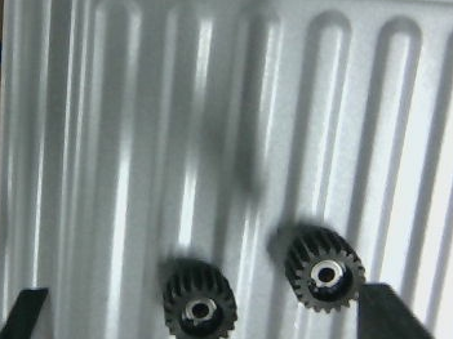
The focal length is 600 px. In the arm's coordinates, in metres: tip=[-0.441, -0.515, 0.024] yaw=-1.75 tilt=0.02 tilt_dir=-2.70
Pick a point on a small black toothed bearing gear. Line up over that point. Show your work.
Small black toothed bearing gear: at (199, 300)
Spot straight below the gripper: (197, 280)
Error right in the image ≈ 0.000 m
Error up in the image ≈ -0.006 m
Image right, in the arm's axes = (cos(yaw), sin(yaw)) = (cos(-1.75), sin(-1.75)) = (-0.178, -0.984)
Image up, in the arm's axes = (-sin(yaw), cos(yaw)) = (0.984, -0.178)
Move = error right × image right + error up × image up = 0.000 × (-0.178, -0.984) + (-0.006) × (0.984, -0.178) = (-0.006, 0.001) m
Target = tip + move = (-0.441, -0.515) + (-0.006, 0.001) = (-0.447, -0.514) m
Distance to move = √((-0.006)² + 0.001²) = 0.006 m
Lined up before the move (within 0.02 m)? 0.006 < 0.02, so yes
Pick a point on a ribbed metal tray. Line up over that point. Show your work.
Ribbed metal tray: at (230, 71)
Spot straight below the gripper: (197, 280)
Error right in the image ≈ 0.011 m
Error up in the image ≈ 0.061 m
Image right, in the arm's axes = (cos(yaw), sin(yaw)) = (cos(-1.75), sin(-1.75)) = (-0.178, -0.984)
Image up, in the arm's axes = (-sin(yaw), cos(yaw)) = (0.984, -0.178)
Move = error right × image right + error up × image up = 0.011 × (-0.178, -0.984) + 0.061 × (0.984, -0.178) = (0.058, -0.022) m
Target = tip + move = (-0.441, -0.515) + (0.058, -0.022) = (-0.383, -0.537) m
Distance to move = √(0.058² + (-0.022)²) = 0.062 m
Lined up before the move (within 0.02 m)? 0.062 ≥ 0.02, so no
